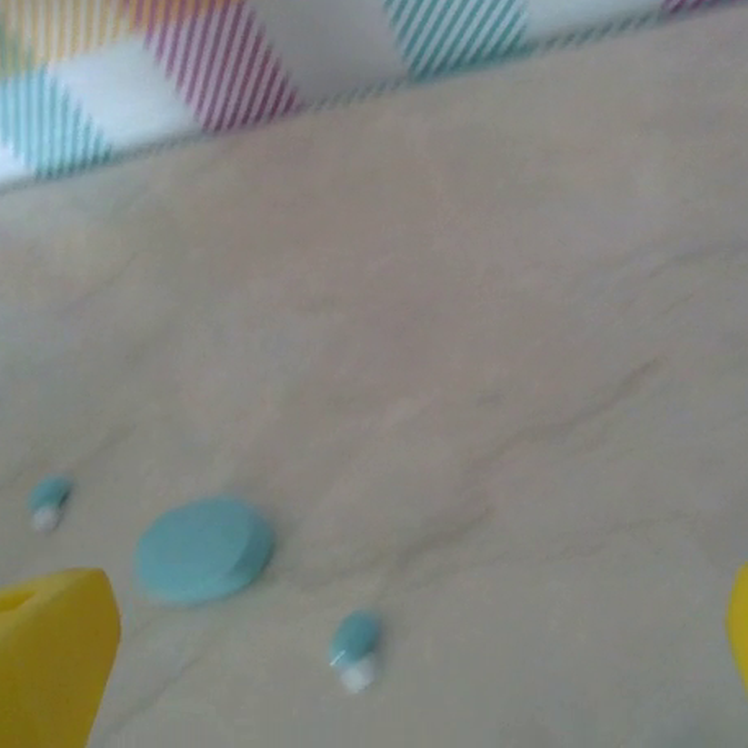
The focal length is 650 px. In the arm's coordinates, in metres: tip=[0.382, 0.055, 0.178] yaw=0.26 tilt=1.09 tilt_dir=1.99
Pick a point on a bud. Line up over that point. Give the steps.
Bud: pixel (355, 640)
Where the gripper would land: (563, 716)
Gap right in the image ≈ -0.074 m
Gap up in the image ≈ 0.028 m
Image right, in the arm's axes = (cos(yaw), sin(yaw)) = (cos(0.26), sin(0.26)) = (0.966, 0.257)
Image up, in the arm's axes = (-sin(yaw), cos(yaw)) = (-0.257, 0.966)
Move = gap right × image right + gap up × image up = -0.074 × (0.966, 0.257) + 0.028 × (-0.257, 0.966) = (-0.079, 0.008) m
Goal = tip + move = (0.382, 0.055) + (-0.079, 0.008) = (0.303, 0.063) m
Length of the move = √((-0.079)² + 0.008²) = 0.079 m
Lined up to begin with (within 0.02 m)? 0.079 ≥ 0.02, so no
